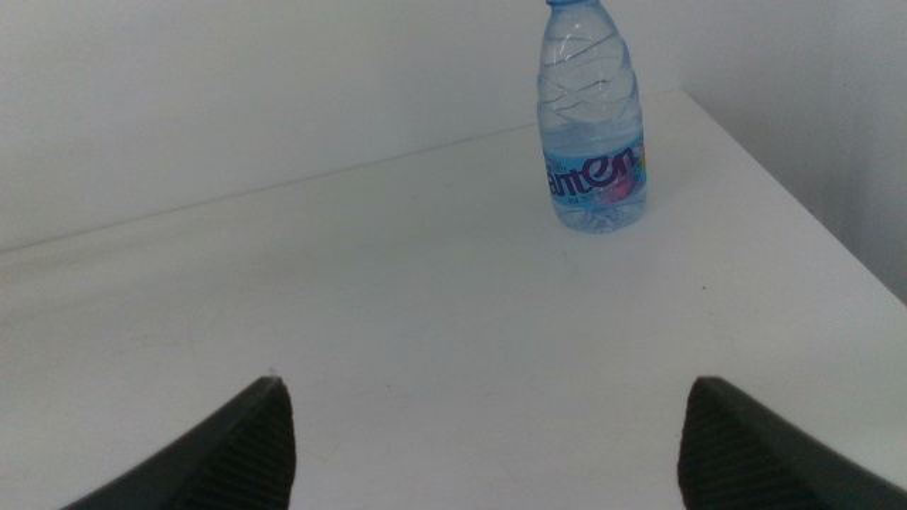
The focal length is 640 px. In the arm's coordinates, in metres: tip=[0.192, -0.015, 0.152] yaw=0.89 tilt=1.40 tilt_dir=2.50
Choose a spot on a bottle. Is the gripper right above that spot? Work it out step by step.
Bottle: at (590, 112)
Spot straight below the gripper: below the picture
Error right in the picture ≈ 0.069 m
Error up in the picture ≈ 0.296 m
Picture right, in the arm's axes = (cos(yaw), sin(yaw)) = (cos(0.89), sin(0.89)) = (0.629, 0.777)
Picture up, in the arm's axes = (-sin(yaw), cos(yaw)) = (-0.777, 0.629)
Move = error right × picture right + error up × picture up = 0.069 × (0.629, 0.777) + 0.296 × (-0.777, 0.629) = (-0.187, 0.240) m
Target = tip + move = (0.192, -0.015) + (-0.187, 0.240) = (0.005, 0.225) m
Distance to move = √((-0.187)² + 0.240²) = 0.304 m
Lined up (within 0.02 m)? 0.304 ≥ 0.02, so no
